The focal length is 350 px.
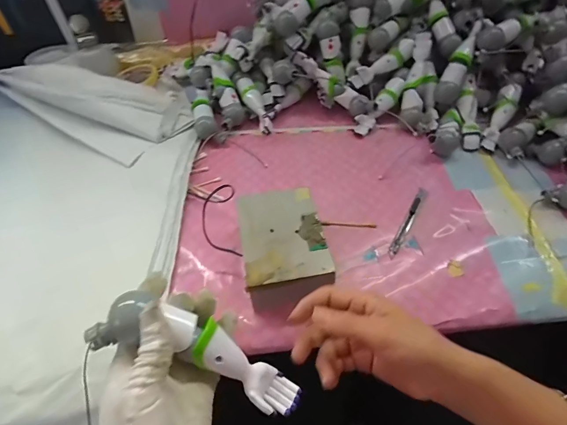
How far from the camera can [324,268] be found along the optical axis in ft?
1.193

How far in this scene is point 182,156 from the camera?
0.524 m

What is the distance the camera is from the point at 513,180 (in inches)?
20.05

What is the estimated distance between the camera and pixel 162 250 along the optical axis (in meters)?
0.432

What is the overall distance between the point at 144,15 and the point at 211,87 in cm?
23.1

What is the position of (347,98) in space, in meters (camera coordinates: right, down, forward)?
(0.106, -0.190, 0.585)

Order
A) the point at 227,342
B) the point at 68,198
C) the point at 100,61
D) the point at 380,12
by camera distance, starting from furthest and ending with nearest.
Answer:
the point at 100,61
the point at 380,12
the point at 68,198
the point at 227,342

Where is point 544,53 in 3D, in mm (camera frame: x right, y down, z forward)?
(396, -241, 534)

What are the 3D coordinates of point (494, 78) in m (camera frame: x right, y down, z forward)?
(0.341, -0.217, 0.570)

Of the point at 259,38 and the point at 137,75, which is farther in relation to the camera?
the point at 137,75

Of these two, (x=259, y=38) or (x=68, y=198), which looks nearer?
(x=68, y=198)

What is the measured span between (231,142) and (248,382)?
39.8 centimetres

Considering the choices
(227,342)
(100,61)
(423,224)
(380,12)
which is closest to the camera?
(227,342)

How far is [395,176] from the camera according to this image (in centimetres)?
52.2

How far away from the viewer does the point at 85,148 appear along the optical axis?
1.811 feet

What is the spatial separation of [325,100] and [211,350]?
18.46 inches

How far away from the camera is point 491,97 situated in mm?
589

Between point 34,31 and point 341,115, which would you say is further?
point 34,31

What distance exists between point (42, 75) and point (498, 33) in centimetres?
73.9

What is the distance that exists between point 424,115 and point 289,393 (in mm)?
476

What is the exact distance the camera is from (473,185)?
0.504 meters

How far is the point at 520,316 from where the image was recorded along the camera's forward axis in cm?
39.1

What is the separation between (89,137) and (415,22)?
568 mm
